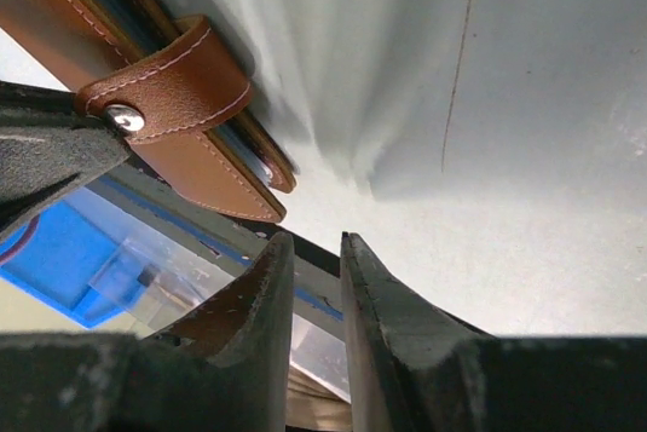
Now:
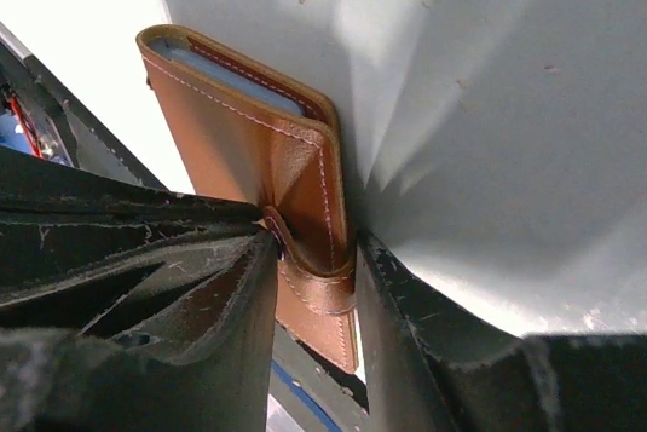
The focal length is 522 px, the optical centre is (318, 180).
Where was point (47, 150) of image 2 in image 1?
out of view
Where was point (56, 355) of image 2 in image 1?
on the gripper
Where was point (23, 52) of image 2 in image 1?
out of view
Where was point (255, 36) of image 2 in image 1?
out of view
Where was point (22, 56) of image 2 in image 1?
out of view
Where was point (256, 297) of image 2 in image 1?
on the gripper
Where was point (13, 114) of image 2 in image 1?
out of view
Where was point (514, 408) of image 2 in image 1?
on the gripper
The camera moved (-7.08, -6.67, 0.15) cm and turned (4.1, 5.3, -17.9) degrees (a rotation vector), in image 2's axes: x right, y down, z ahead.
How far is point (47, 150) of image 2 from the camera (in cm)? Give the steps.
Same point in image 1: out of view, so can't triangulate
Depth ≈ 40.0 cm
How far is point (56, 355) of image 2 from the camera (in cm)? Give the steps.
Same point in image 1: it moves with the camera, so can't triangulate
Depth ≈ 3.4 cm
